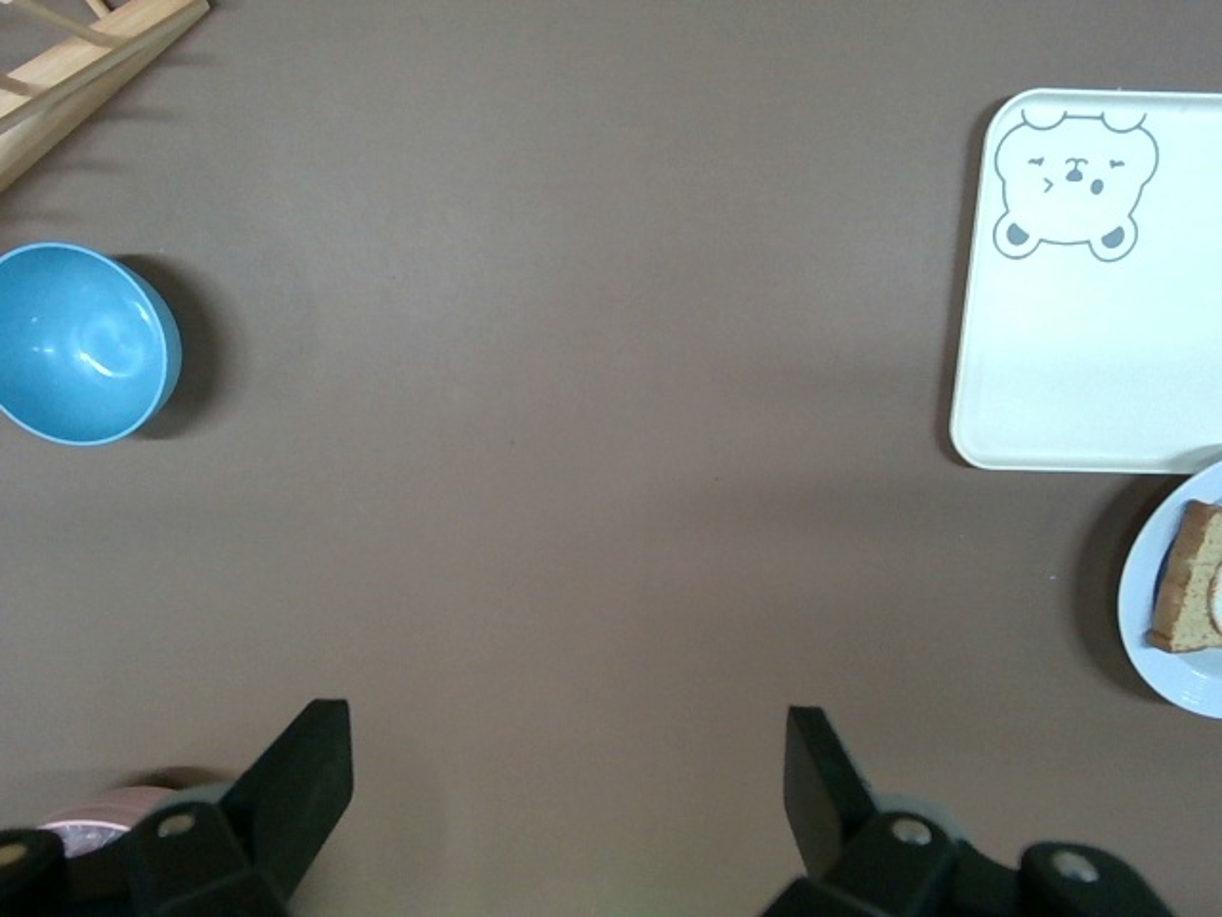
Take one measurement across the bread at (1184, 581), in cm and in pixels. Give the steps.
Physical span ≈ 10.4 cm
Opposite edges: (1184, 509), (1184, 652)
Span in the image = 652 − 509 = 143 px
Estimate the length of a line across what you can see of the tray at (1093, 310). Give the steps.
Physical span ≈ 26.8 cm
Opposite edges: (1085, 471), (1095, 93)
Span in the image = √((1095 − 1085)² + (471 − 93)²) = 378 px
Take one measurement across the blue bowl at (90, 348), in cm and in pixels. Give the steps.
Physical span ≈ 13.1 cm
Opposite edges: (90, 251), (90, 444)
Span in the image = 444 − 251 = 193 px
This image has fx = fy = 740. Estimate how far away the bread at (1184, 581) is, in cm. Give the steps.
Depth = focal length × physical span / span in the image = 740 × 10.4 / 143 = 53.8 cm
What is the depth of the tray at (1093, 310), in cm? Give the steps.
Depth = focal length × physical span / span in the image = 740 × 26.8 / 378 = 52.5 cm
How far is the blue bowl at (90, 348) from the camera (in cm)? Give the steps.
Depth = focal length × physical span / span in the image = 740 × 13.1 / 193 = 50.2 cm
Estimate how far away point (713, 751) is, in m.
0.605
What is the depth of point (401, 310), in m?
0.532
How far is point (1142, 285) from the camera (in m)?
0.533
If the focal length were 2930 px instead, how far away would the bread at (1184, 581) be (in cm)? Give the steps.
Depth = focal length × physical span / span in the image = 2930 × 10.4 / 143 = 213.1 cm
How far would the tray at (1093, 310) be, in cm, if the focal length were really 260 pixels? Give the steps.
Depth = focal length × physical span / span in the image = 260 × 26.8 / 378 = 18.4 cm
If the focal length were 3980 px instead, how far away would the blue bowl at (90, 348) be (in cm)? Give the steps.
Depth = focal length × physical span / span in the image = 3980 × 13.1 / 193 = 270.1 cm
